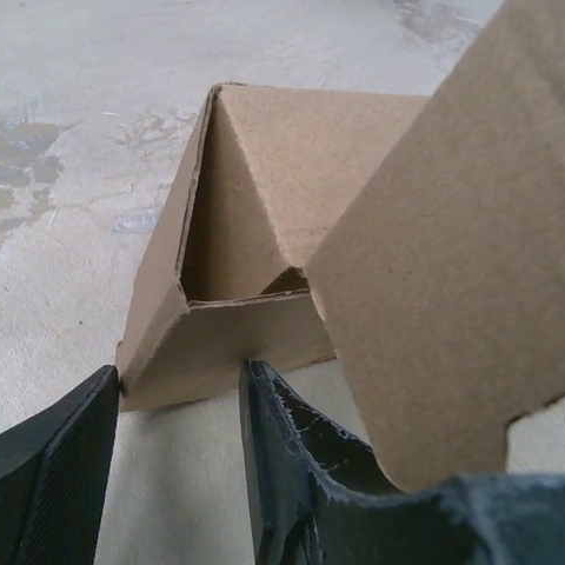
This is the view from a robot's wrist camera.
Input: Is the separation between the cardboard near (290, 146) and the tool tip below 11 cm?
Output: yes
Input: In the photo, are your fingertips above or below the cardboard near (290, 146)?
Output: below
